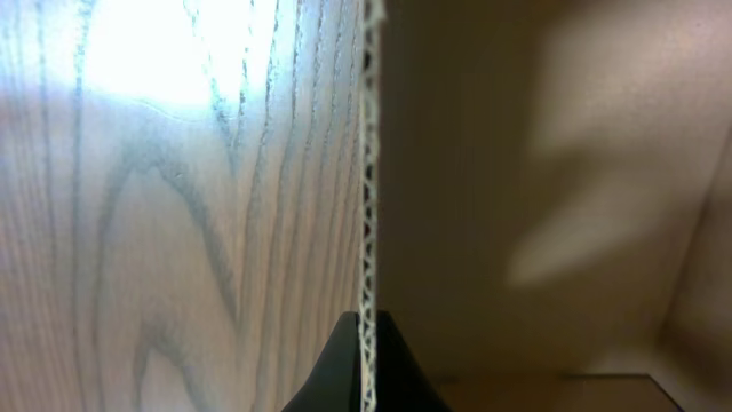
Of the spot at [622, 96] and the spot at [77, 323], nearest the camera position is the spot at [622, 96].
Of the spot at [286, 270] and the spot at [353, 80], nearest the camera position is the spot at [353, 80].
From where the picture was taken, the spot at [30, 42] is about 0.156 meters away.
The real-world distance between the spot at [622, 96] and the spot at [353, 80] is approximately 0.104 meters.
